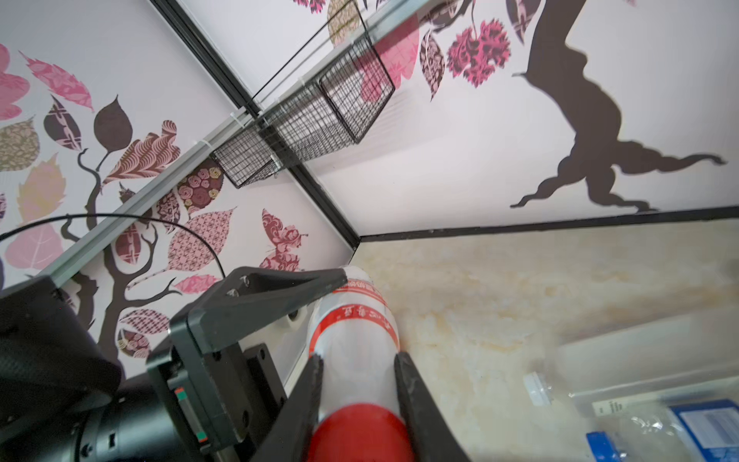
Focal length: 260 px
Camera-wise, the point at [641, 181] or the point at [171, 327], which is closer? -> The point at [171, 327] is closer.
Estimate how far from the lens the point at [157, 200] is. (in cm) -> I'd say 49.8 centimetres.
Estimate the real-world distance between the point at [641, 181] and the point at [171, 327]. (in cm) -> Close to 59.3 centimetres.
